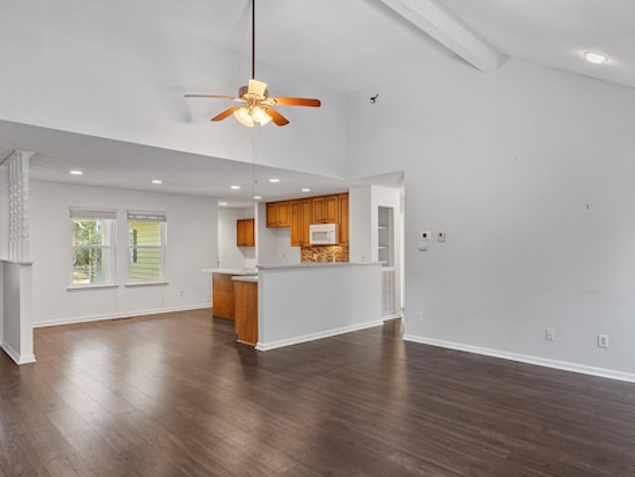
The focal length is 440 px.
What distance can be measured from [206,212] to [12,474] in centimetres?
679

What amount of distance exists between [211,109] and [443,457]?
4.06 m

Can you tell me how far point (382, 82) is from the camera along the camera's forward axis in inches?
243

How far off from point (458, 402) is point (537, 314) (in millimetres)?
1722

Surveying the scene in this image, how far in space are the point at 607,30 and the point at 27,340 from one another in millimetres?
6078

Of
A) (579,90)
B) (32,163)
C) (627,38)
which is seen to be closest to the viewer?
(627,38)

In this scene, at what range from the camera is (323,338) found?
5.98 metres

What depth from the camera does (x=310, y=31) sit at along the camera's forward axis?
4.66 m

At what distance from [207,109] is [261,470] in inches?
147

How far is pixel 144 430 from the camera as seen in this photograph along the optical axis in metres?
3.09

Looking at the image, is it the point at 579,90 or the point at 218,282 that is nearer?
the point at 579,90

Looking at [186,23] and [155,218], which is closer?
[186,23]

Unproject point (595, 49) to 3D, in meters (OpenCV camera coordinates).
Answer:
(2.08, -1.42, 3.22)

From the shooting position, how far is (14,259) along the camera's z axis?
18.0ft

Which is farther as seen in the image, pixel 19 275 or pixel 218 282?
pixel 218 282

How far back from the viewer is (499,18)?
11.2ft

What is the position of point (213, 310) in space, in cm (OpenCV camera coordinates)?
(-189, 130, 795)

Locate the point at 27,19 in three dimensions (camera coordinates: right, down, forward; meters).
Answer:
(-2.46, -1.86, 3.71)

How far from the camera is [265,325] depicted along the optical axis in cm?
545

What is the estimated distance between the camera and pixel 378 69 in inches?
226

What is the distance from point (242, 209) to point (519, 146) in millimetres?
7330

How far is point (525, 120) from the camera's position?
4786 mm

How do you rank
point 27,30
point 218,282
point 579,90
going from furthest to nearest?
1. point 218,282
2. point 579,90
3. point 27,30
